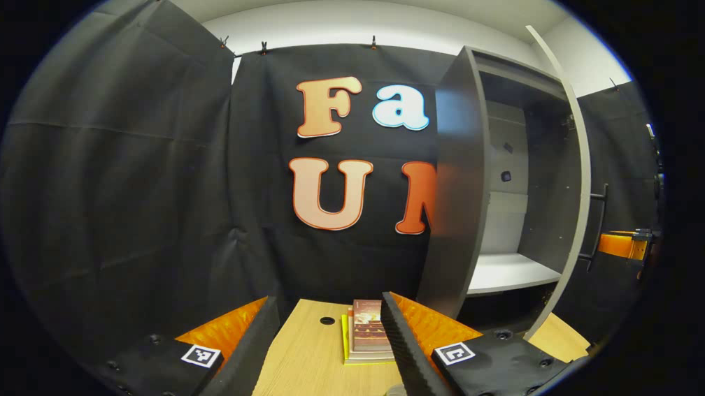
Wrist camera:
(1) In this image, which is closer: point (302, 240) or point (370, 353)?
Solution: point (370, 353)
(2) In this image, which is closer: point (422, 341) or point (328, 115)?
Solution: point (422, 341)
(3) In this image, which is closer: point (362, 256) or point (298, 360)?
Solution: point (298, 360)
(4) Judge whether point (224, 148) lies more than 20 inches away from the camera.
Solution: yes
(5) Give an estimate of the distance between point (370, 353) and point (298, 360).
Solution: 8.0 inches
